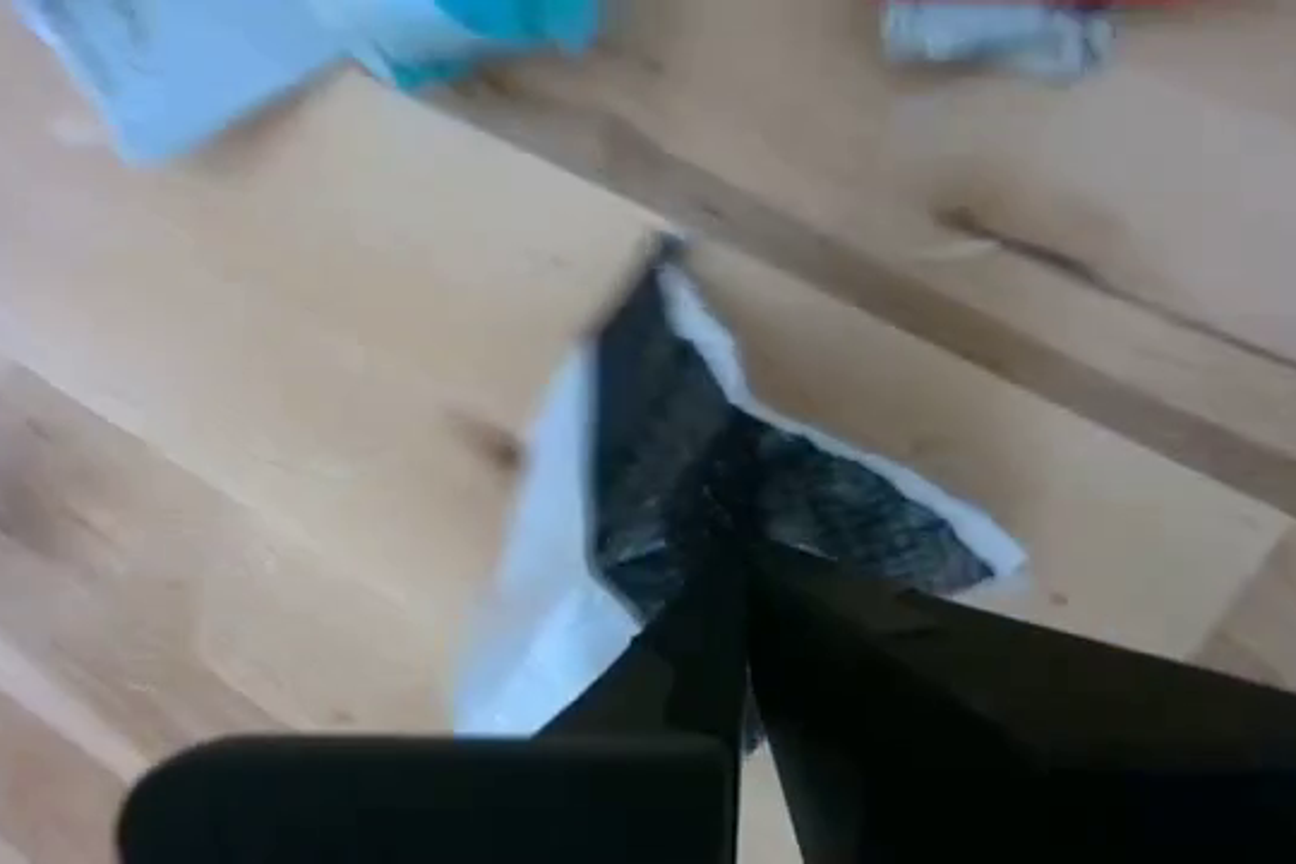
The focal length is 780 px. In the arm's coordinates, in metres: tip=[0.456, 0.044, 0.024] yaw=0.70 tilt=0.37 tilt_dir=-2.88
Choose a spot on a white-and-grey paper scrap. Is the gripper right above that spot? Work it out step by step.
White-and-grey paper scrap: pixel (615, 517)
Spot straight below the gripper: (776, 522)
Offset right in the image ≈ -0.021 m
Offset up in the image ≈ 0.005 m
Image right, in the arm's axes = (cos(yaw), sin(yaw)) = (cos(0.70), sin(0.70)) = (0.765, 0.644)
Image up, in the arm's axes = (-sin(yaw), cos(yaw)) = (-0.644, 0.765)
Move = offset right · image right + offset up · image up = -0.021 · (0.765, 0.644) + 0.005 · (-0.644, 0.765) = (-0.019, -0.010) m
New position = tip + move = (0.456, 0.044) + (-0.019, -0.010) = (0.437, 0.034) m
Length of the move = √((-0.019)² + (-0.010)²) = 0.021 m
Lined up (within 0.02 m)? 0.021 ≥ 0.02, so no
